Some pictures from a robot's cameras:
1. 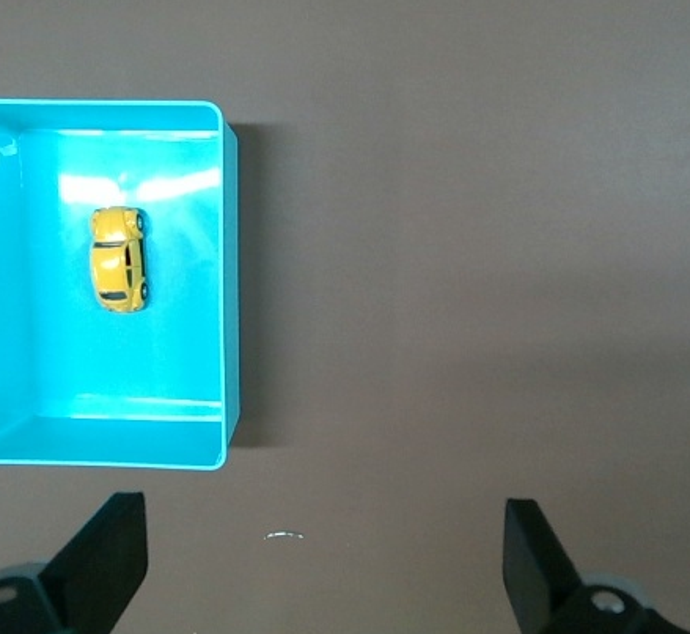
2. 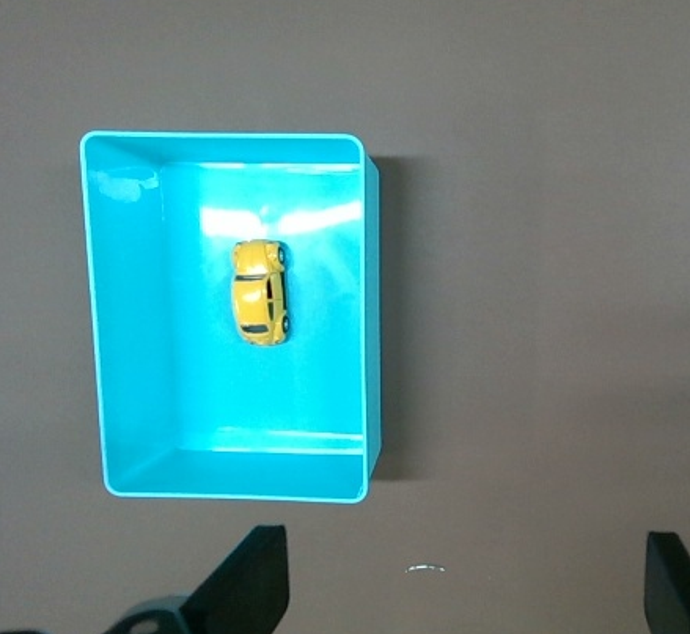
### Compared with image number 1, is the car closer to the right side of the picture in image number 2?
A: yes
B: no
A

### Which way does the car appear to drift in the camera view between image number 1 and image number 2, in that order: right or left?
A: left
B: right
B

